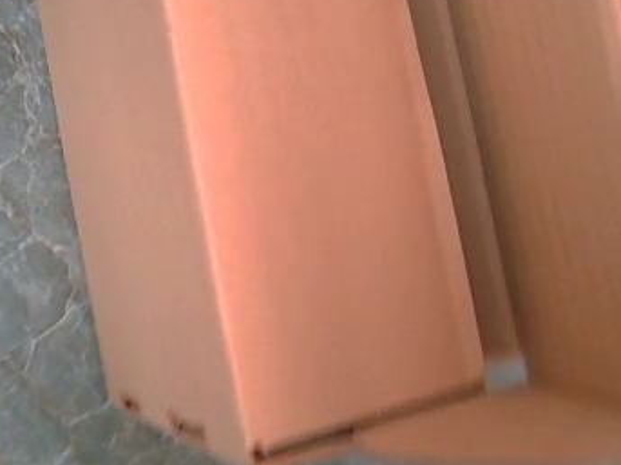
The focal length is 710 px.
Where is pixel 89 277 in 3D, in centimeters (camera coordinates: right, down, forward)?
(-5.7, 1.2, 18.2)

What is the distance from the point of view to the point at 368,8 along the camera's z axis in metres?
0.121

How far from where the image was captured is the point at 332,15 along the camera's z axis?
4.63 inches

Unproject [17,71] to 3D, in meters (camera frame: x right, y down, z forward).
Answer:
(-0.077, -0.043, 0.183)

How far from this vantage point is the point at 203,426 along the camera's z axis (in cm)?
11.5

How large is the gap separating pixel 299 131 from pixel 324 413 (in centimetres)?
4.3

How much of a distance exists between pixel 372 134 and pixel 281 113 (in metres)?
0.017

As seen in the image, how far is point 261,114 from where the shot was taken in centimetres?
10.8

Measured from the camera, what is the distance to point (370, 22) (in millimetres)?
121

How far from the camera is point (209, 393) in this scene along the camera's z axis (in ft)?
0.358

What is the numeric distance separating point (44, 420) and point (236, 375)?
100mm

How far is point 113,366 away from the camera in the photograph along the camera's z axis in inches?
6.84

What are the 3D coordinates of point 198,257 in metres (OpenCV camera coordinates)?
(-0.017, 0.004, 0.104)

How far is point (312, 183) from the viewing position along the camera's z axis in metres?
0.111

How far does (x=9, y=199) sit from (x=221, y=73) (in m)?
0.098

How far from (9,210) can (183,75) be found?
9.8cm

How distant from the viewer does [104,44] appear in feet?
0.439
